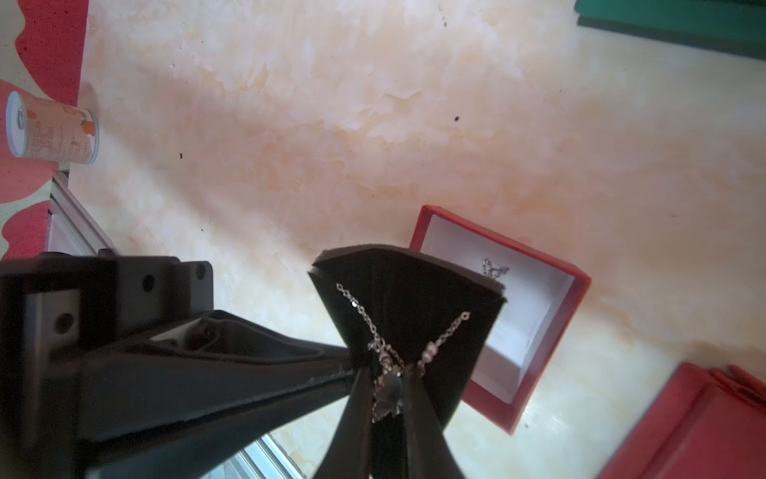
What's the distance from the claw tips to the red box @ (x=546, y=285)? About 0.105 m
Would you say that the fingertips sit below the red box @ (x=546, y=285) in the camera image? Yes
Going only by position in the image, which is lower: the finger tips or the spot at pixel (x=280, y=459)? The spot at pixel (x=280, y=459)
